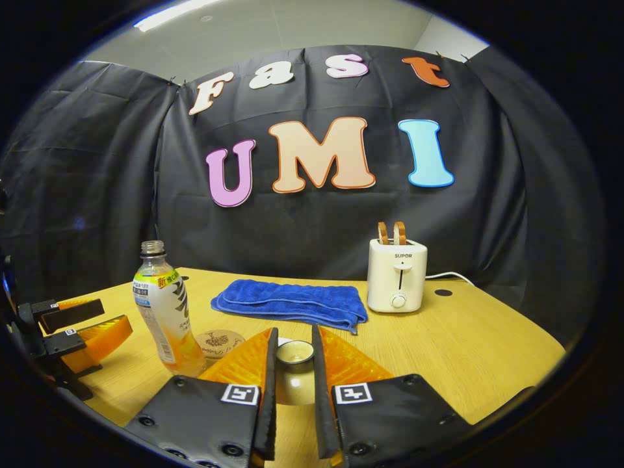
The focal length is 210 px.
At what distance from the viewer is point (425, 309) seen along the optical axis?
0.439 metres

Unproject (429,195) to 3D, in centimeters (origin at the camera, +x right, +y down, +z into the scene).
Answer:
(42.7, -15.7, 65.5)

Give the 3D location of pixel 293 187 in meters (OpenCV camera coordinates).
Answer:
(-0.070, -0.207, 0.793)

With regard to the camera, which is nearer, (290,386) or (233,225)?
(290,386)

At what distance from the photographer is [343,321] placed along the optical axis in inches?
15.22

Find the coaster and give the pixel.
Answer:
(220, 342)

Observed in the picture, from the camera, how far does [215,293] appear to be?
0.559 m

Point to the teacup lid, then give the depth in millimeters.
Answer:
(294,355), 105 millimeters

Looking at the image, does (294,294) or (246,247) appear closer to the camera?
(294,294)

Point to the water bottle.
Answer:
(165, 311)

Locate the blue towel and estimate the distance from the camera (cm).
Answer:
(292, 301), 45.1 cm

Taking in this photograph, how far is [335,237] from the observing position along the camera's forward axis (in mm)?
783

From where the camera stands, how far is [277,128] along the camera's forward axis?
79.1cm

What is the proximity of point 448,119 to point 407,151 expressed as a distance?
0.963 feet

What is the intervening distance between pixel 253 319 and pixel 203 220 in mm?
694

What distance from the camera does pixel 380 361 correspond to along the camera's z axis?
264 millimetres

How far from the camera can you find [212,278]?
711 mm

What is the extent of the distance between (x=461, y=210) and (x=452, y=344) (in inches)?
20.68

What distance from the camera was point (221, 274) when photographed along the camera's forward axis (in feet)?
2.520

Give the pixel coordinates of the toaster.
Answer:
(398, 275)

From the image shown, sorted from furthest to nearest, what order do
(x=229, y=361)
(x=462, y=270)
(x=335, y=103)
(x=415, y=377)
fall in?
(x=335, y=103)
(x=462, y=270)
(x=229, y=361)
(x=415, y=377)

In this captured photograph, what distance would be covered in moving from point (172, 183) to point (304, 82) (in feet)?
3.038
